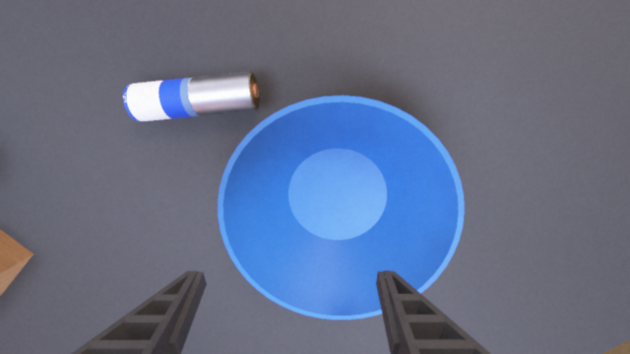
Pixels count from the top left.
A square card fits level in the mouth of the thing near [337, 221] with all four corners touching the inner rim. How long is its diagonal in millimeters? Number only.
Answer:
121
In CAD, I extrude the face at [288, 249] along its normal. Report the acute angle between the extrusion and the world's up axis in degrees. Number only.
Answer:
48
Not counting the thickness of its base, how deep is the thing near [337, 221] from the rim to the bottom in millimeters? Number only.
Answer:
35
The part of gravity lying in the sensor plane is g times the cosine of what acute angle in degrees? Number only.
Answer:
72
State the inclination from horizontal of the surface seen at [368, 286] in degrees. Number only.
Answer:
51
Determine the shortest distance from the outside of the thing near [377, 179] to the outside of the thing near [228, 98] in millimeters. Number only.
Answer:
21
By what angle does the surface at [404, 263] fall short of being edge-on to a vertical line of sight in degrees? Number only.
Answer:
40
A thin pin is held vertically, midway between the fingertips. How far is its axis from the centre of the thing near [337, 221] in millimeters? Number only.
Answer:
20
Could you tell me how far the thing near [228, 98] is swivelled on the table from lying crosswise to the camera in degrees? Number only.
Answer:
6
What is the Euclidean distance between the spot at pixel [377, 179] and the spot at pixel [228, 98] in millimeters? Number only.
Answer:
97
